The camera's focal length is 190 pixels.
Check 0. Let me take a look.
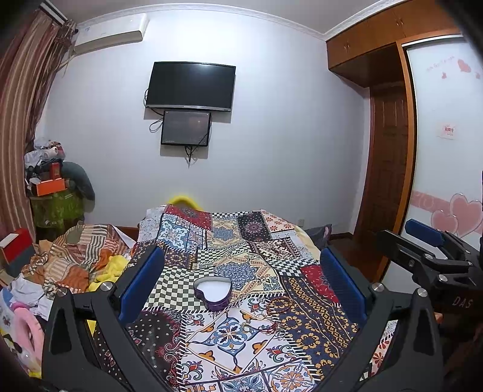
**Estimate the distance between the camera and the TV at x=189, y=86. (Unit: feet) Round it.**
4 feet

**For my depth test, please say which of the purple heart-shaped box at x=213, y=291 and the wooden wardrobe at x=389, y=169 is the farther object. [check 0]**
the wooden wardrobe

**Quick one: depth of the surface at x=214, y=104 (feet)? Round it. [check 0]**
5 feet

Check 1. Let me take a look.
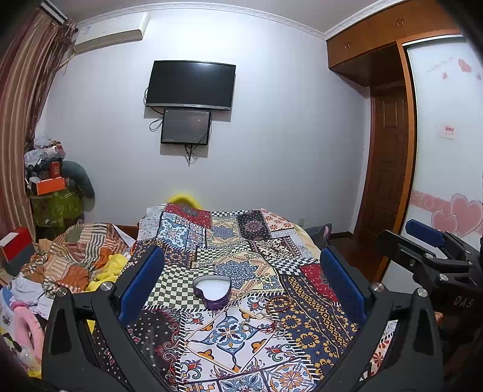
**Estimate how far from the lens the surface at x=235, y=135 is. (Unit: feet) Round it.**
5 feet

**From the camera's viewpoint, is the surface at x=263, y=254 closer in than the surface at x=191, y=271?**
nope

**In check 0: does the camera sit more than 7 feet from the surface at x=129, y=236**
nope

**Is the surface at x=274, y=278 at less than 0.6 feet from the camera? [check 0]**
nope

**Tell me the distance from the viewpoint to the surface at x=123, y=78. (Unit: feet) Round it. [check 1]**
4 feet

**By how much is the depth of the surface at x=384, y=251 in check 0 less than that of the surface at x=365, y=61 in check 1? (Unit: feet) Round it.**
3 feet

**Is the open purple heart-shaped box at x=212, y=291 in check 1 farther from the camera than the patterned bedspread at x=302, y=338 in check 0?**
yep

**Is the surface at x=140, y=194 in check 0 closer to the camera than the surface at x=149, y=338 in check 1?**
nope

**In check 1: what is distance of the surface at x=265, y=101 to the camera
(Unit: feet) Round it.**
5 feet

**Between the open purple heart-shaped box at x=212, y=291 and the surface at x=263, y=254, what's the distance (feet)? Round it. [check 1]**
1 foot

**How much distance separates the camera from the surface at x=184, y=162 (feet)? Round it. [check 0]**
5 feet

